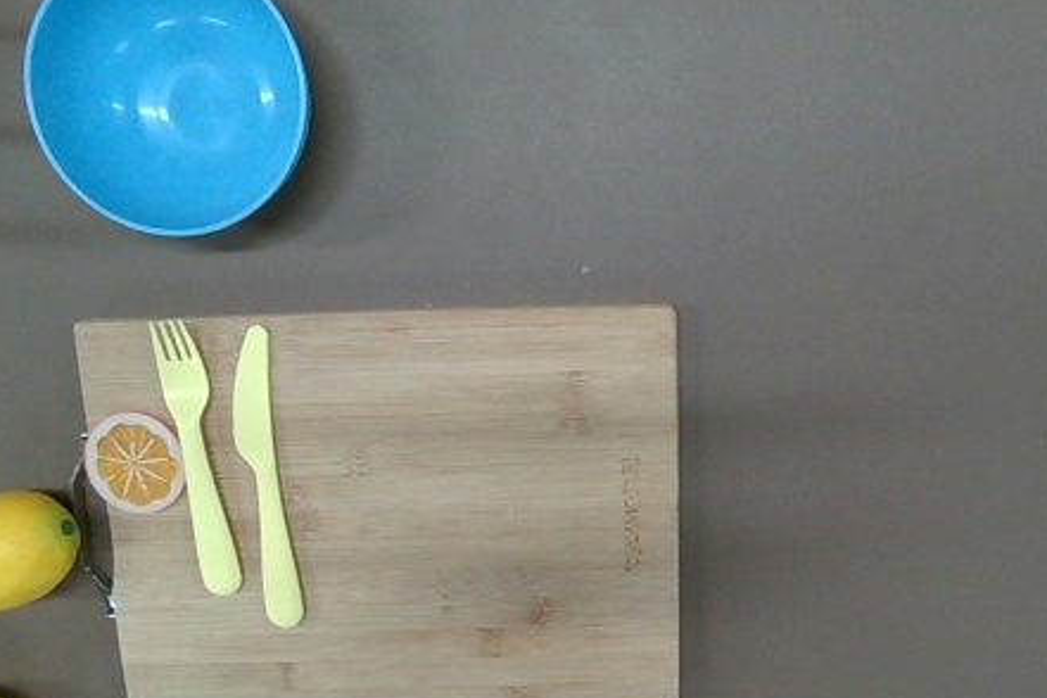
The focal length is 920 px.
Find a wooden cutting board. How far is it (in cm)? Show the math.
Pixel: (392, 504)
Endpoints: (80, 520), (678, 506)
Size in the image = √((678 − 80)² + (520 − 506)²) = 598 px
True size ≈ 34.6 cm
Distance from the camera = focal length × true size / size in the image = 920 × 34.6 / 598 = 53.2 cm
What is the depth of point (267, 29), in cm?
44.7
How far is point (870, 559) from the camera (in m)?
0.540
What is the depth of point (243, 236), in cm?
50.2
